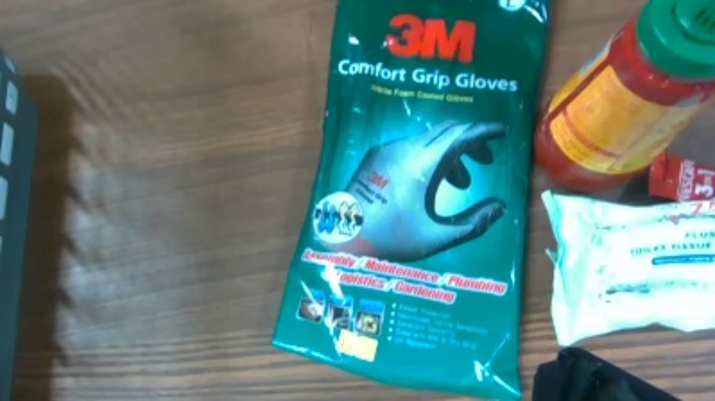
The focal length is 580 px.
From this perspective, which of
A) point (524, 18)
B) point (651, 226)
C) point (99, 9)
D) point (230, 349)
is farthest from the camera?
point (99, 9)

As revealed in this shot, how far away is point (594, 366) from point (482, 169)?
0.906ft

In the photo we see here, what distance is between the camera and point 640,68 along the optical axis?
25.3 centimetres

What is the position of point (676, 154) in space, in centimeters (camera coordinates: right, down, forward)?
(19.0, -2.8, 37.8)

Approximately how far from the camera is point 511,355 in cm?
33.7

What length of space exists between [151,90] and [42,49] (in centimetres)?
10.4

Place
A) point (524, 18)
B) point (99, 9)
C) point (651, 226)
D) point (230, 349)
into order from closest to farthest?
point (651, 226) → point (230, 349) → point (524, 18) → point (99, 9)

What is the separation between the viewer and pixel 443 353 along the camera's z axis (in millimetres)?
335

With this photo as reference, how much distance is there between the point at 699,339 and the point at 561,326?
0.258ft

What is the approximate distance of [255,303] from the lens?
364mm

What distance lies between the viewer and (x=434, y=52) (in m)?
0.385

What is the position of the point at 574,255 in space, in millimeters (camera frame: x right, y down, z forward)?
(115, 29, 335)

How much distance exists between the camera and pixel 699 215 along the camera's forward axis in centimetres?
32.6

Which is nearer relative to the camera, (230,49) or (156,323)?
(156,323)

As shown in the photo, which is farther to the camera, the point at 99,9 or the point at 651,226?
the point at 99,9

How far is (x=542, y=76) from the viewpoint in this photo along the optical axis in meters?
0.395

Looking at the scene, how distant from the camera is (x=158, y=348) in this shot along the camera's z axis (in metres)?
0.359

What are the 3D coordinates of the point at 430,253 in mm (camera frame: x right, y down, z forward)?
(41, 30, 349)

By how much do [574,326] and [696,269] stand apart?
0.066 meters

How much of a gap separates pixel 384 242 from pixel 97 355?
0.197m

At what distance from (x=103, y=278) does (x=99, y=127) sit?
110 mm

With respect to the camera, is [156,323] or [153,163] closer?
[156,323]

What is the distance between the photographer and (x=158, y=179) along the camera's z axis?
0.388m
